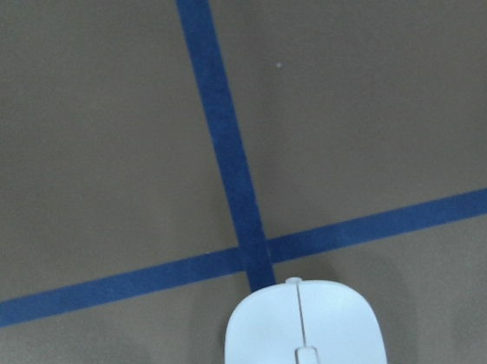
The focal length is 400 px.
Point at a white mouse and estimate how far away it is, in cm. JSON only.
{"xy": [306, 353], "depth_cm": 12.6}
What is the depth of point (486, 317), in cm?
16.2
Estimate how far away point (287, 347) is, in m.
0.126
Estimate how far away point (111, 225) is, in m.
0.146
